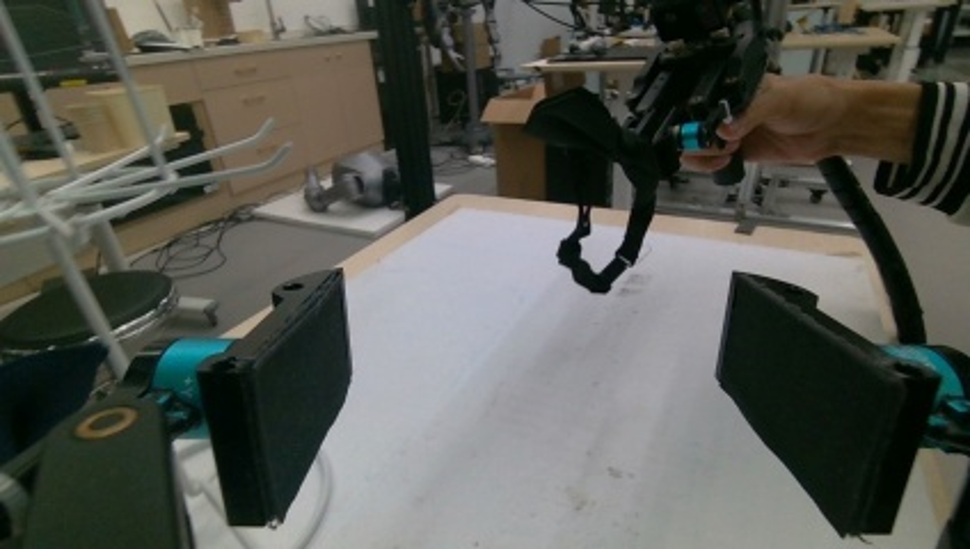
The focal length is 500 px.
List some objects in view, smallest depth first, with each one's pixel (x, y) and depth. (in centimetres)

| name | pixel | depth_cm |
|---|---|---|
| black fabric strap | [641, 216] | 30.3 |
| black round stool | [131, 303] | 101.7 |
| cardboard box | [117, 104] | 130.9 |
| cardboard box | [520, 156] | 237.0 |
| wooden cabinet | [321, 99] | 303.9 |

